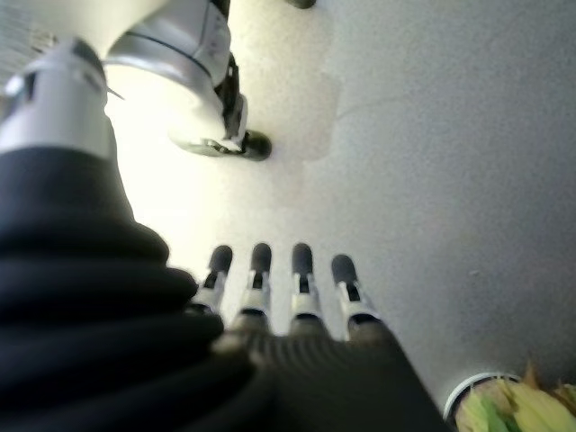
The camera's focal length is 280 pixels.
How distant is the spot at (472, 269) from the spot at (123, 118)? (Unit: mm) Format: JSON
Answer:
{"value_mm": 720}
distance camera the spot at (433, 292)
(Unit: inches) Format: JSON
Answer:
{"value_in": 22.6}
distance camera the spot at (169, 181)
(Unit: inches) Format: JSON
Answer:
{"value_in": 20.4}
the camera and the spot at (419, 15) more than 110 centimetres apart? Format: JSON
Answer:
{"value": false}
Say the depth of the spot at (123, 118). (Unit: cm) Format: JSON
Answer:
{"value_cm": 50.9}
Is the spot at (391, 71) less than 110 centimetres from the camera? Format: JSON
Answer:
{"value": true}
